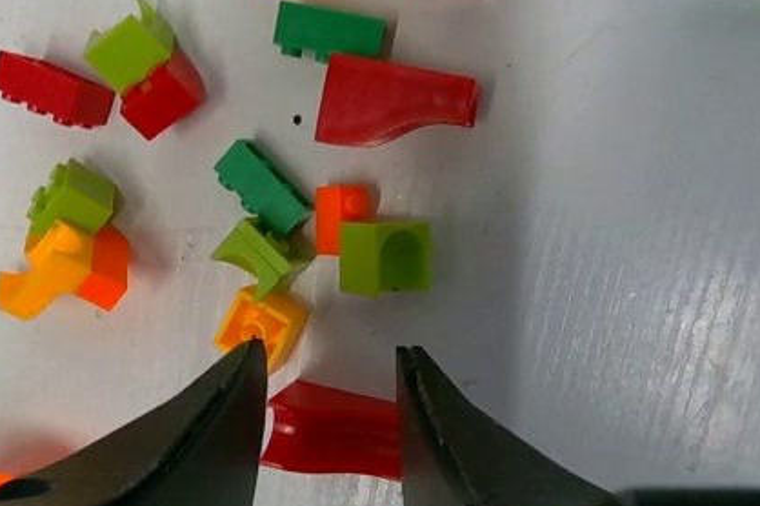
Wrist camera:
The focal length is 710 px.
Input: Which side of the loose legos, left or right from the camera's view, can a gripper come in from sideways with no risk of bumping the yellow plastic brick seen at (260,323)?
Output: right
Input: Someone named the side of the loose legos that the yellow plastic brick seen at (260,323) is on and got it right. Which side did they name, left or right?
Output: left
